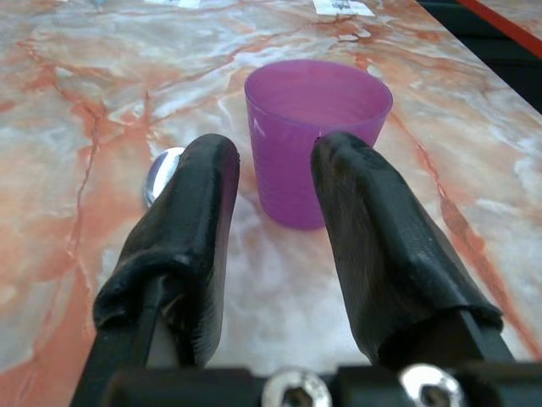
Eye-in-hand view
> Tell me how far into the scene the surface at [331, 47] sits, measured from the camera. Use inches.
The surface at [331, 47] sits about 17.8 inches away.
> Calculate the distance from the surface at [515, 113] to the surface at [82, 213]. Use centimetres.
40.5 centimetres or so.
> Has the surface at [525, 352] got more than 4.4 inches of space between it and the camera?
yep
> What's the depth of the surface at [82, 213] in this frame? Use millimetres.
213 millimetres from the camera.
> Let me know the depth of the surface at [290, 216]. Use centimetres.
Around 20.1 centimetres.
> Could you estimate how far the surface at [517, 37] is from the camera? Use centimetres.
Approximately 52.5 centimetres.
